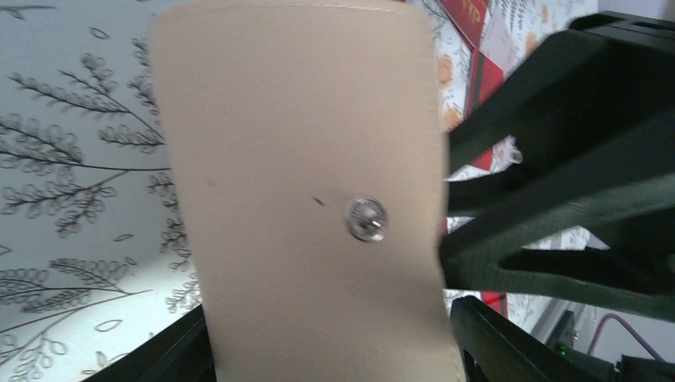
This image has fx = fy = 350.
Depth estimate for the surface at (278, 334), please. Use centimetres.
7cm

Estimate depth: the surface at (119, 189). Use centimetres.
11cm

Between the surface at (573, 354) and the surface at (337, 338), what's closest to the camera?
the surface at (337, 338)

Find the depth of the surface at (545, 286). Use centimetres.
9cm

